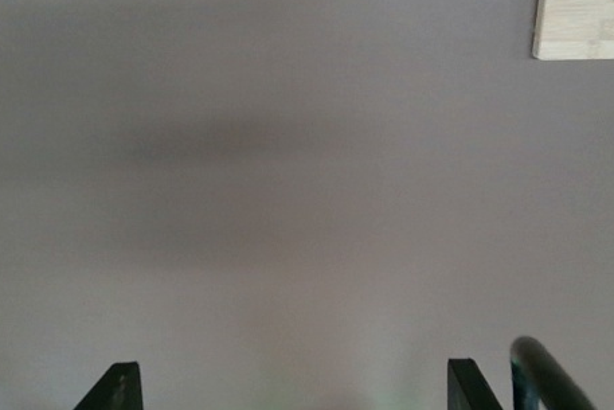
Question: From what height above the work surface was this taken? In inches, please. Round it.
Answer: The camera is at 19 in.

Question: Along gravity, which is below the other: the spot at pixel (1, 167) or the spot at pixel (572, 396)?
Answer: It's the spot at pixel (1, 167).

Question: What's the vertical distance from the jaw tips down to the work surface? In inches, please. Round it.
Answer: The drop is 14 in.

